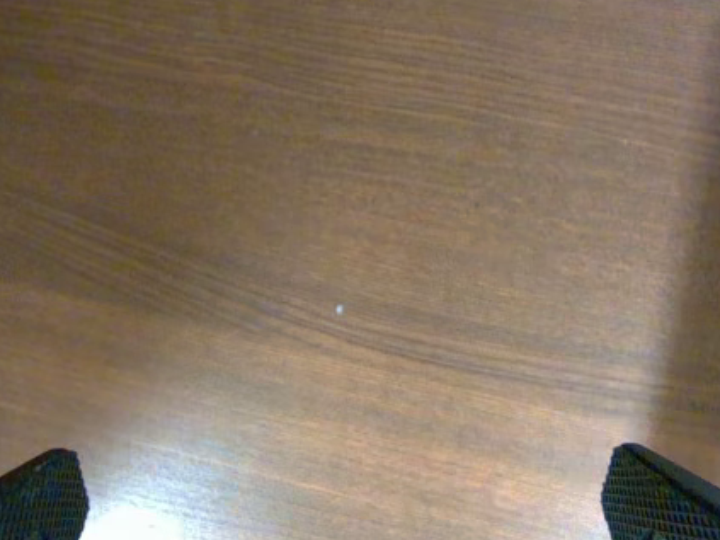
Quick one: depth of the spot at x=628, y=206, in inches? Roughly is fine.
14 in
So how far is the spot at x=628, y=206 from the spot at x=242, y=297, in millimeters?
265 mm
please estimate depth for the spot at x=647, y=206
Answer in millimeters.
356 mm
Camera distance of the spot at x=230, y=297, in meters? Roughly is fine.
0.39 m
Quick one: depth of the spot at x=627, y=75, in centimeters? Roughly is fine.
35 cm
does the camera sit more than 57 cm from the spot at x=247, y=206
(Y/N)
N
